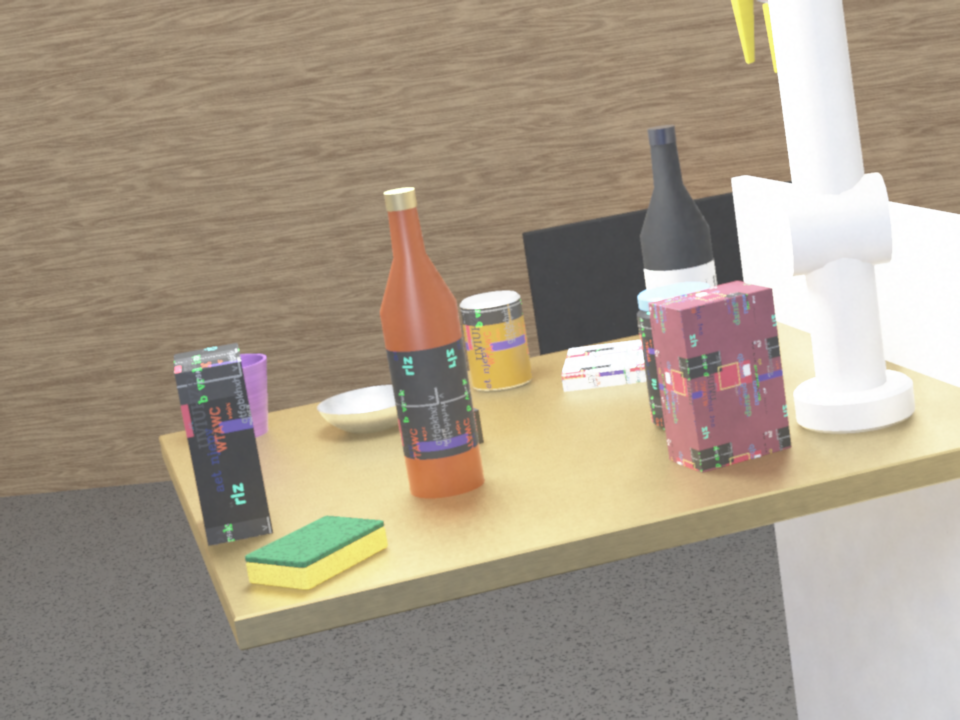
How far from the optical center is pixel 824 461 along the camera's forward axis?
168.9 centimetres

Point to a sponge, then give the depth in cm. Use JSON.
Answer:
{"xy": [316, 552], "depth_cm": 156.9}

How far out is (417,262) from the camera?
1735mm

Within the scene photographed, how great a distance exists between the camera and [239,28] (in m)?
5.266

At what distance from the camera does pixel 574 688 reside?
141.37 inches

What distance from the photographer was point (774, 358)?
1.725m

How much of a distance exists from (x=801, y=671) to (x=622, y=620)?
1.449m

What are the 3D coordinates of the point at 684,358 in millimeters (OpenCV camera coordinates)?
(193, -1, 1692)

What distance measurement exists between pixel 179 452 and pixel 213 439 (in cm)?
41.5

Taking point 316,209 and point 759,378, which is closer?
point 759,378

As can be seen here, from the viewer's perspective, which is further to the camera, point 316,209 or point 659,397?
point 316,209

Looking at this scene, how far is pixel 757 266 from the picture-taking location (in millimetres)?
2332

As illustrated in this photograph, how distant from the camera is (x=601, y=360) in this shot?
7.056 ft

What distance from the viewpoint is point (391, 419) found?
2039mm

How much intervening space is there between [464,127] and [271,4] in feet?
2.195

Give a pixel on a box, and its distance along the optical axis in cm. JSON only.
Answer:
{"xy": [720, 375], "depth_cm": 170.4}

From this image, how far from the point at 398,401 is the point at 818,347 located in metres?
0.422

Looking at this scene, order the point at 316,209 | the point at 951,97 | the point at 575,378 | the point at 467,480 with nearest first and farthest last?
the point at 467,480
the point at 575,378
the point at 951,97
the point at 316,209

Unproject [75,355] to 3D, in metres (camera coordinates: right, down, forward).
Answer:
(-1.267, -0.014, 5.616)
